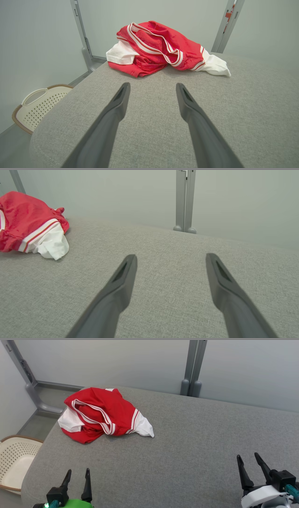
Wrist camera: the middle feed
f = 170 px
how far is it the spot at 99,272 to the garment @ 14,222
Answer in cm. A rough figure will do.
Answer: 24 centimeters
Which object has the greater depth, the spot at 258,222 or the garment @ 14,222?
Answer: the spot at 258,222
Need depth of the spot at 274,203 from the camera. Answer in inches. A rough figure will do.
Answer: 21 inches
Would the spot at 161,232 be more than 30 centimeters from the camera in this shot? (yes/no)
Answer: yes
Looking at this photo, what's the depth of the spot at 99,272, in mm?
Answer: 312 millimeters
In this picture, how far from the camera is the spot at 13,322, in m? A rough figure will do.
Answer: 0.25 meters
